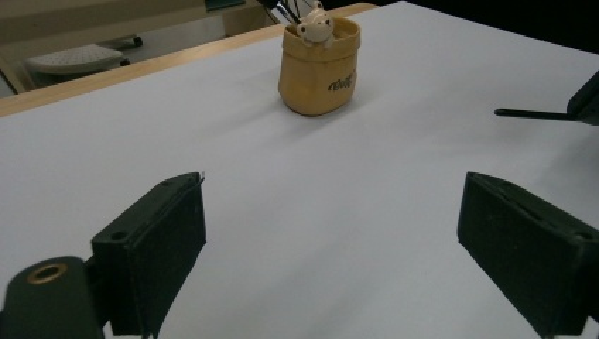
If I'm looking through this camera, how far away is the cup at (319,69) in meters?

0.289 m

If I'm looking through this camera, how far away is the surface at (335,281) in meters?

0.192 m

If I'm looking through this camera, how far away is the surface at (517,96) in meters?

0.358 m

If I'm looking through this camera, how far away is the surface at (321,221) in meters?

0.226 m

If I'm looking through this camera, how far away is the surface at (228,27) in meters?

2.090 m

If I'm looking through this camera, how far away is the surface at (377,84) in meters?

0.380 m

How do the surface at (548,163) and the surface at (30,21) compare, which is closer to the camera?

the surface at (548,163)

